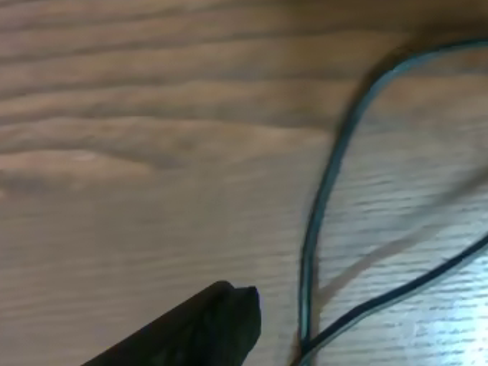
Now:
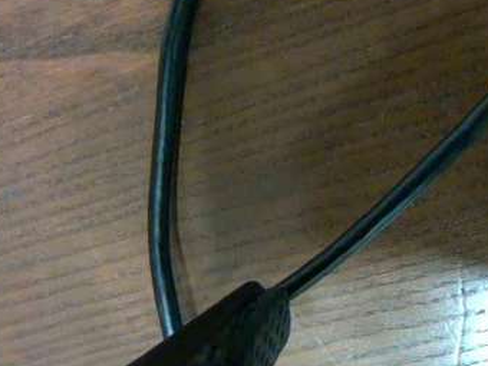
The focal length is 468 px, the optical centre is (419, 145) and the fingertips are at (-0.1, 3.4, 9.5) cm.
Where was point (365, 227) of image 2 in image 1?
[445, 264]
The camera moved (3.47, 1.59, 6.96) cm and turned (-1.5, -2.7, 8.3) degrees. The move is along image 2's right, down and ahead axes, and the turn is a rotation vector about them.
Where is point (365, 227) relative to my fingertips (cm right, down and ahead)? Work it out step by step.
In image 1: (445, 264)
Lens distortion: small
Without the rotation = (445, 264) rotated by (1.5, 2.7, -8.3) degrees = (483, 245)
Parallax in x = 483 - 365 = 118 px
Pixels from centre = 483 - 419 = 64 px
Depth = (focal length * move right - pixels from centre * move ahead) / parallax = (468 * 3.47 - 64 * 6.96) / 118 = (1623.96 - 445.44) / 118 = 1178.52 / 118 = 10.0 cm
Right of the camera = (x - centre x) * depth / focal length = (365 - 419) * 10.0 / 468 = -1.2 cm
Down from the camera = (y - centre y) * depth / focal length = (227 - 145) * 10.0 / 468 = 1.8 cm
Offset = (right, down, depth) - fingertips = (-1.2, 1.8, 10.0) - (-0.1, 3.4, 9.5) = (-1.1, -1.6, 0.5) cm
Is that point where the fingertips would close? maybe
